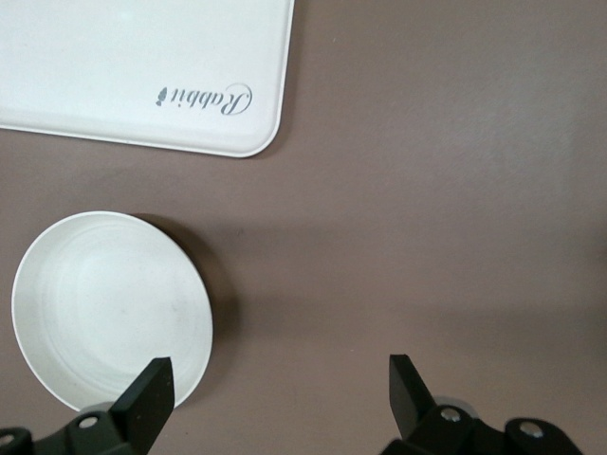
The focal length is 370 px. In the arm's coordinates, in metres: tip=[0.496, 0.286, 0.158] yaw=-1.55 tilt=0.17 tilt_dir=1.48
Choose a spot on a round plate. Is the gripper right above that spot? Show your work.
Round plate: pixel (110, 298)
Going straight down, the gripper lands at: (321, 280)
Error right in the picture ≈ -0.199 m
Error up in the picture ≈ -0.021 m
Picture right, in the arm's axes = (cos(yaw), sin(yaw)) = (cos(-1.55), sin(-1.55)) = (0.021, -1.000)
Picture up, in the arm's axes = (-sin(yaw), cos(yaw)) = (1.000, 0.021)
Move = error right · picture right + error up · picture up = -0.199 · (0.021, -1.000) + (-0.021) · (1.000, 0.021) = (-0.025, 0.199) m
Target = tip + move = (0.496, 0.286) + (-0.025, 0.199) = (0.471, 0.485) m
Length of the move = √((-0.025)² + 0.199²) = 0.201 m
Lined up (within 0.02 m)? 0.201 ≥ 0.02, so no
